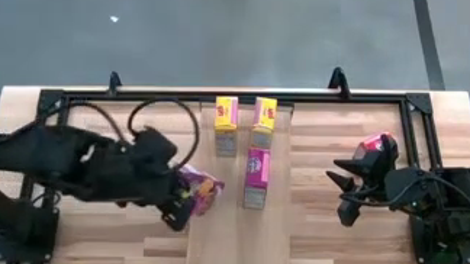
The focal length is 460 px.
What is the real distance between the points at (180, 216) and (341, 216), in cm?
31.9
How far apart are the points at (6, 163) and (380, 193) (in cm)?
60.2
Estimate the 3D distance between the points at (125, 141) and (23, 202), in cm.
31.6
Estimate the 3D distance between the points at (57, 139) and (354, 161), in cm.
55.5
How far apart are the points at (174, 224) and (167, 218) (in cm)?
1.6
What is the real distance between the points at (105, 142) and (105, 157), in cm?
2.1
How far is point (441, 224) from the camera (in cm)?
92.2
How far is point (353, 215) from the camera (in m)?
0.820
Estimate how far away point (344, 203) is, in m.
0.816
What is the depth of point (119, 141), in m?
0.733
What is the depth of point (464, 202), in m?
0.735
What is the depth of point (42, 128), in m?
0.572
